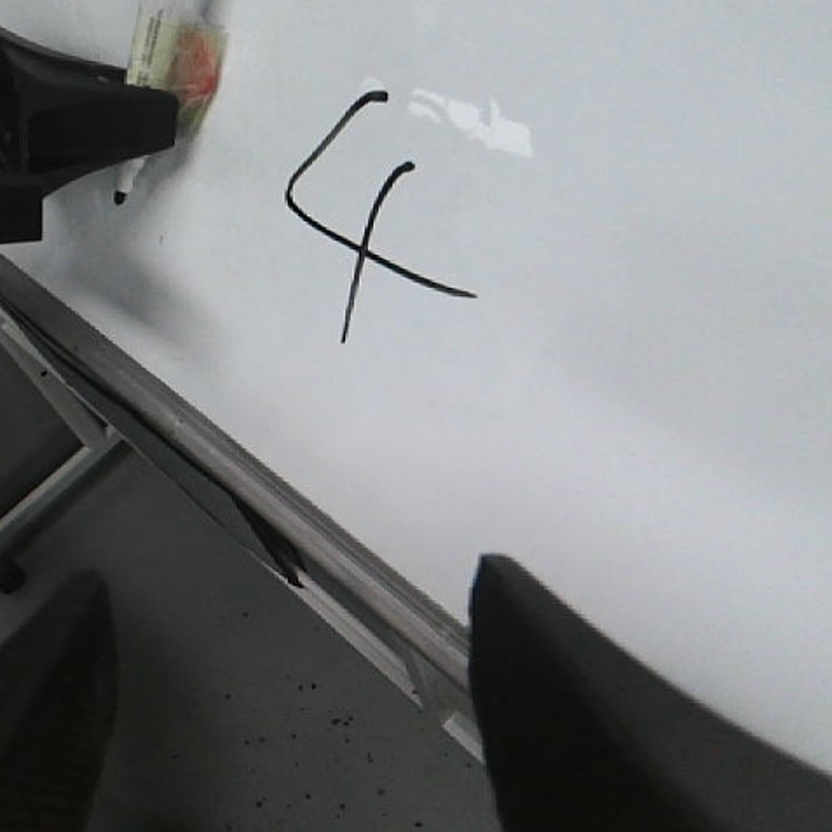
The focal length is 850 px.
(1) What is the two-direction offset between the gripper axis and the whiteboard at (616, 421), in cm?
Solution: 9.5 centimeters right, 2.3 centimeters down
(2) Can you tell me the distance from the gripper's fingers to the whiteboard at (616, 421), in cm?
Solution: Approximately 16.2 centimeters
